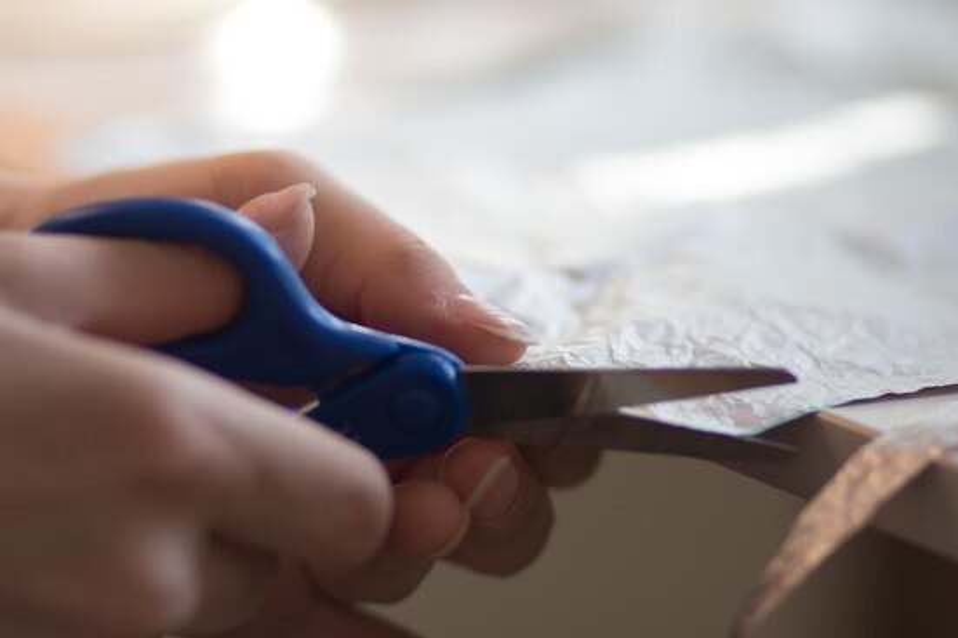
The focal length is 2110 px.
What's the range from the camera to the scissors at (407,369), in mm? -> 324 millimeters from the camera.
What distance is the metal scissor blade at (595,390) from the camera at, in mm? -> 326 millimeters from the camera.
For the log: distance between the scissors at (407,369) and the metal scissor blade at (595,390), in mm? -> Somewhere around 29 millimeters.
